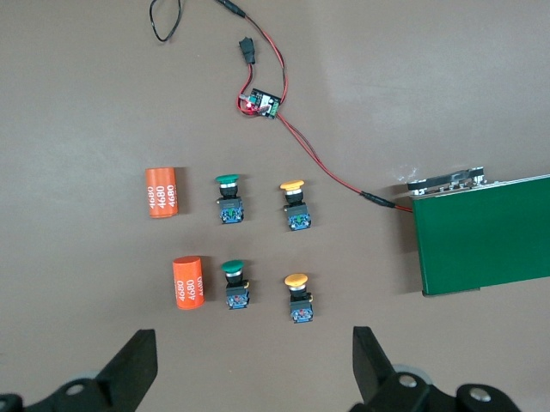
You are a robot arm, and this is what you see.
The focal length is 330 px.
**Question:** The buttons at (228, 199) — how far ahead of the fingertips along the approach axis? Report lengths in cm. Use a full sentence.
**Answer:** The remaining forward travel before the fingers are even with the buttons at (228, 199) is 38.7 centimetres.

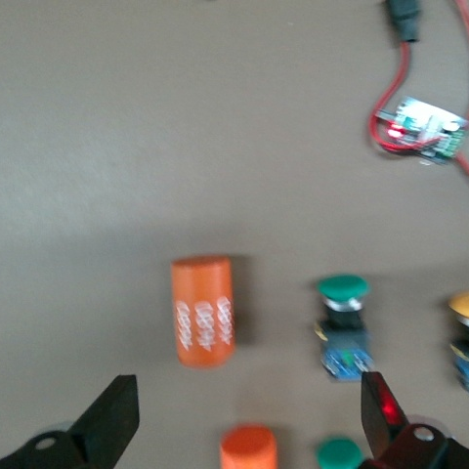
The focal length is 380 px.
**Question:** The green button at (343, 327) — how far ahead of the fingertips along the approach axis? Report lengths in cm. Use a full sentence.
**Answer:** The remaining forward travel before the fingers are even with the green button at (343, 327) is 13.3 centimetres.

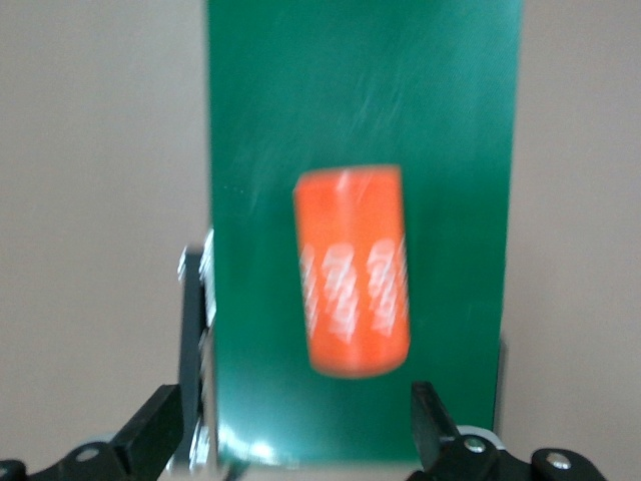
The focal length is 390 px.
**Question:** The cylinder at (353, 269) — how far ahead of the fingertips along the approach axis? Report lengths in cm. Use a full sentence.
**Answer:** The remaining forward travel before the fingers are even with the cylinder at (353, 269) is 0.8 centimetres.

